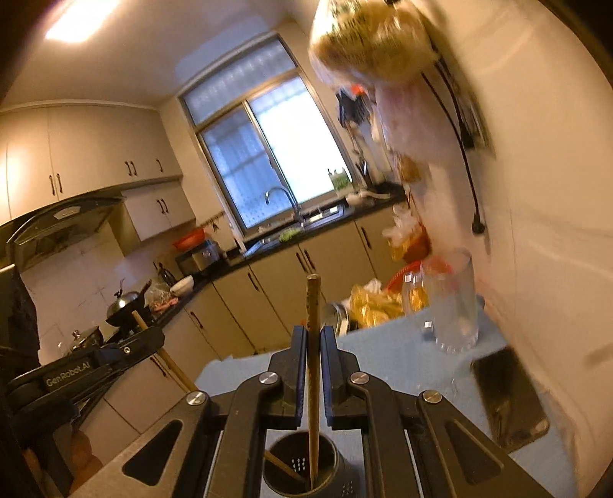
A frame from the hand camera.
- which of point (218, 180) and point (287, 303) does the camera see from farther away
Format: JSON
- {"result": "point (218, 180)"}
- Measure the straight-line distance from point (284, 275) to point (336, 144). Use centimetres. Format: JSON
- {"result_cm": 114}
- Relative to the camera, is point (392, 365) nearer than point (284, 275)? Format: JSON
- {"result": true}
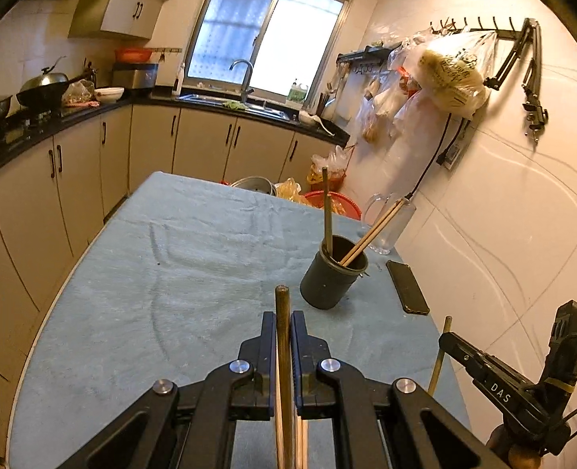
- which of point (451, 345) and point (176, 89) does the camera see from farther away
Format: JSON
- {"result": "point (176, 89)"}
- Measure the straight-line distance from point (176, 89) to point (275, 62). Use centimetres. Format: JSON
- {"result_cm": 83}
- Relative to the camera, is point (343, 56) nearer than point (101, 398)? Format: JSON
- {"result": false}
